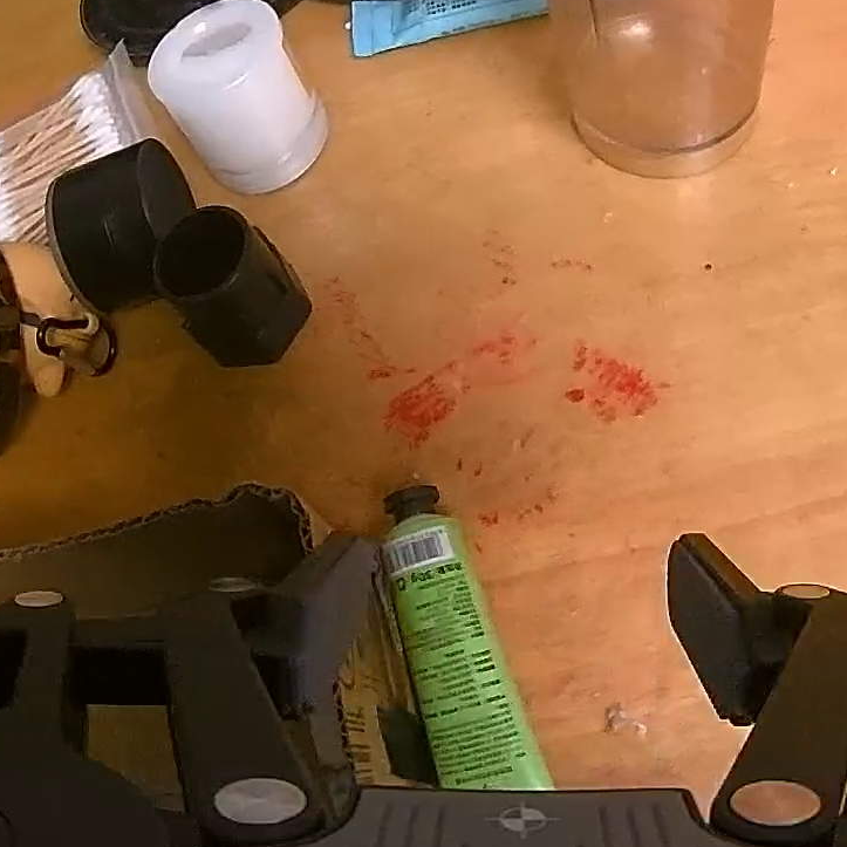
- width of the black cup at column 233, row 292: 4.0 cm.
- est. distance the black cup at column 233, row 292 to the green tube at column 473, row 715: 15.0 cm.
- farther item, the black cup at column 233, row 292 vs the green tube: The black cup.
